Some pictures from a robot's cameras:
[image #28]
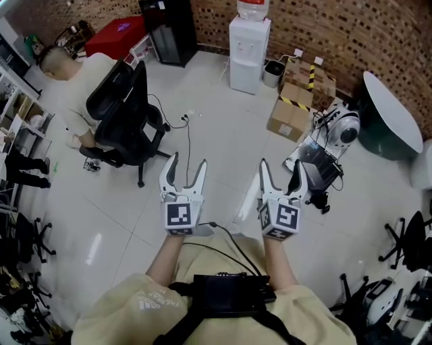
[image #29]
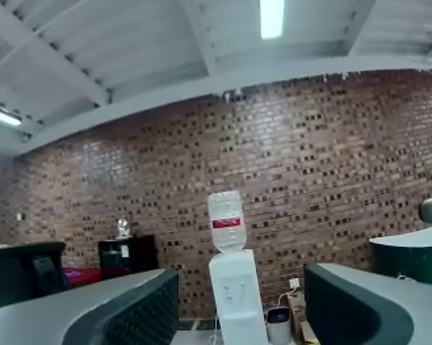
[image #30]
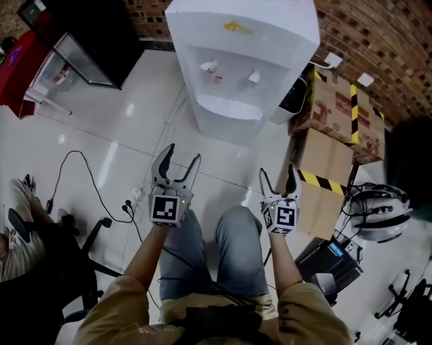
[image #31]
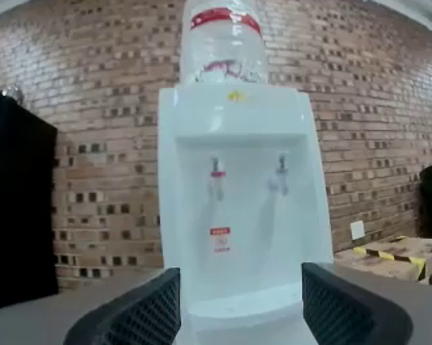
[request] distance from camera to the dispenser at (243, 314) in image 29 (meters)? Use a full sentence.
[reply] The depth of the dispenser at (243, 314) in image 29 is 1.2 m.
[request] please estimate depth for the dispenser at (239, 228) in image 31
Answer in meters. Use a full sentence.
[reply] Along the camera's viewing axis, the dispenser at (239, 228) in image 31 is 0.3 m out.
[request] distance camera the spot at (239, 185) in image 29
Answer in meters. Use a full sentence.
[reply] The estimated depth of the spot at (239, 185) in image 29 from the camera is 1.9 m.
